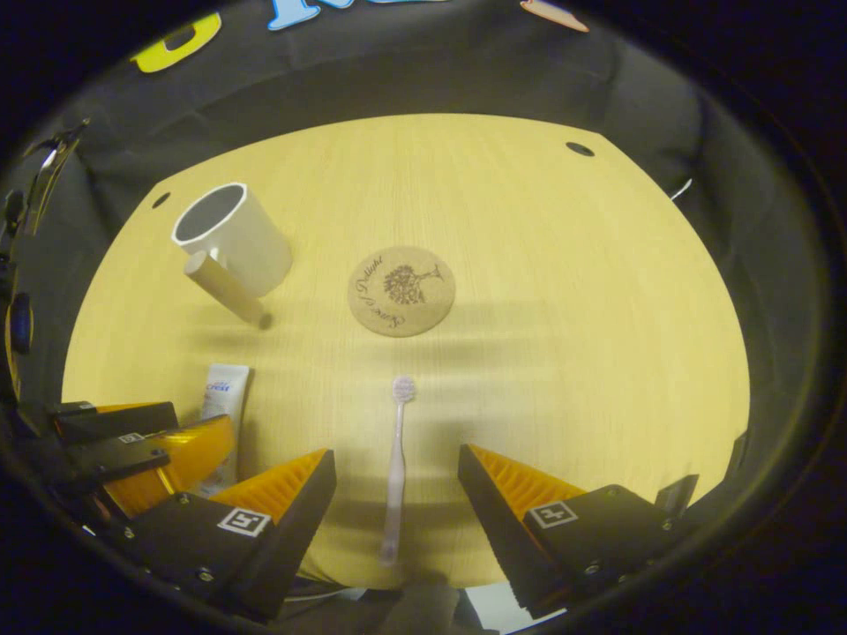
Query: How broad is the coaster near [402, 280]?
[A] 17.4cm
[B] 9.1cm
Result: B
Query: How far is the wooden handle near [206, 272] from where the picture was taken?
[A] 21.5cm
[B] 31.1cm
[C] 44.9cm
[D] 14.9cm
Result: D
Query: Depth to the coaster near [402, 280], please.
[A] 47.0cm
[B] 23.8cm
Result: B
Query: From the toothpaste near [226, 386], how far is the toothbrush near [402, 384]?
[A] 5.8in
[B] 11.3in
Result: A
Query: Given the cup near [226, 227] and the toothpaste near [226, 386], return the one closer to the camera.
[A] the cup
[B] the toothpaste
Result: A
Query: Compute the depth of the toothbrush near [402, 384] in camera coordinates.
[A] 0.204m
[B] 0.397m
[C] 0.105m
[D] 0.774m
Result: A
